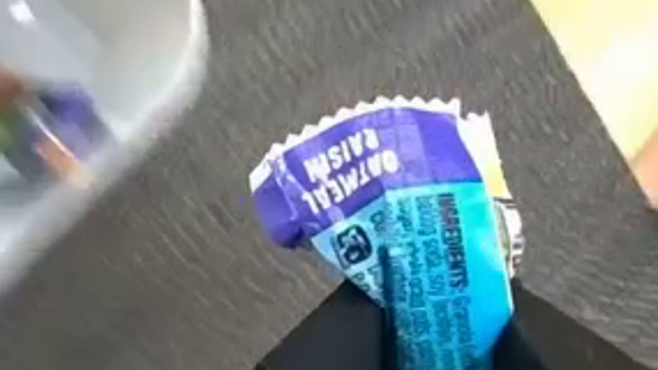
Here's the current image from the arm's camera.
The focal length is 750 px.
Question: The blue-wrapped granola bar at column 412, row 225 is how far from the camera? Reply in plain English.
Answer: It's roughly 3.3 inches from the lens.

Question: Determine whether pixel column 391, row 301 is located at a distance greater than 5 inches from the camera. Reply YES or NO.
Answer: NO

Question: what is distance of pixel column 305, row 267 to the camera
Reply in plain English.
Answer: Roughly 10.0 inches from the viewpoint.

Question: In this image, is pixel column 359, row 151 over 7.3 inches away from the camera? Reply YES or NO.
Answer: NO

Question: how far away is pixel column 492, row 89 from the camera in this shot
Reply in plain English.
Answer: 11.3 inches from the camera.

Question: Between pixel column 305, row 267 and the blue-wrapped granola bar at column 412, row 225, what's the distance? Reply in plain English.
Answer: Close to 6.8 inches.

